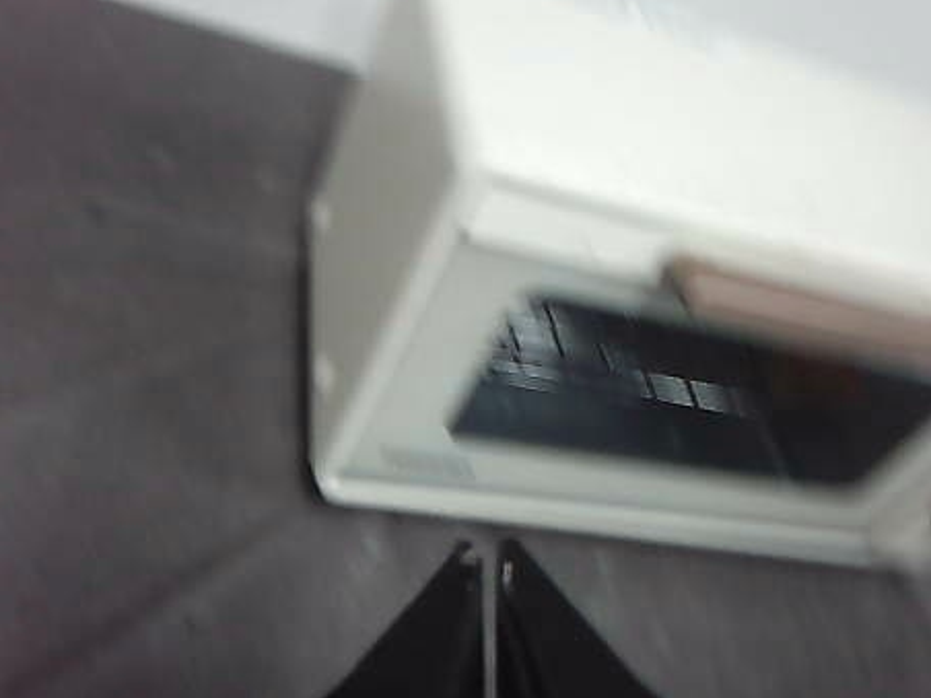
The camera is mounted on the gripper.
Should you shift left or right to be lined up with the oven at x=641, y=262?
right

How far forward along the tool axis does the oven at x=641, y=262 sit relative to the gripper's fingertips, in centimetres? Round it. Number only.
19

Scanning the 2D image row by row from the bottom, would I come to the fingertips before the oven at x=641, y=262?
yes

